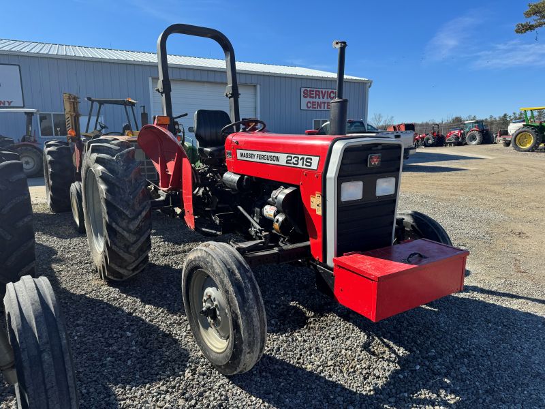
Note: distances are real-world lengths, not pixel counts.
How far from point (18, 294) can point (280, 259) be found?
1.55m

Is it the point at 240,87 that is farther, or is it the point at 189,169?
the point at 240,87

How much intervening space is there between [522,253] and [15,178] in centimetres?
551

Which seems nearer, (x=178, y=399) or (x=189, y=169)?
(x=178, y=399)

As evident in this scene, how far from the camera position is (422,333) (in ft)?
9.38

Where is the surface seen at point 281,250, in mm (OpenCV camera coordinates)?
(61, 327, 2695)

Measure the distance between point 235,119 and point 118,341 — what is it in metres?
2.68

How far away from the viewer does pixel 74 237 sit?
5.09m

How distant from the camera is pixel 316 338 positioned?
9.12 feet

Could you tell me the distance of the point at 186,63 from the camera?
16.0m

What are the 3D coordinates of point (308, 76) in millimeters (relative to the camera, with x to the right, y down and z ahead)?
(1694, -5969, 17625)

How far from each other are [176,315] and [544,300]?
3.27m

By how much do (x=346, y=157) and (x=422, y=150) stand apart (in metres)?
23.5

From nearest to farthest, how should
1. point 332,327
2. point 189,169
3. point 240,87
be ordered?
point 332,327
point 189,169
point 240,87

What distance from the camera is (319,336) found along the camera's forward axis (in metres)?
2.81

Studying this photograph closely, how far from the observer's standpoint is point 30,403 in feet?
5.20

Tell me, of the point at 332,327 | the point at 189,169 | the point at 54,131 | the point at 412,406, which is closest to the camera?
the point at 412,406

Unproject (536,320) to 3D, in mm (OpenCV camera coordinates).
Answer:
(2157, 943, 3098)

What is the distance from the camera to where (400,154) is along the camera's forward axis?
276 centimetres

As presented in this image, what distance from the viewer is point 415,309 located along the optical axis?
10.5 ft

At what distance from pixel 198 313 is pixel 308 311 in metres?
1.00

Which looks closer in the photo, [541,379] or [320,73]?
[541,379]

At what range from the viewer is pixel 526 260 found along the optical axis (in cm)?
452
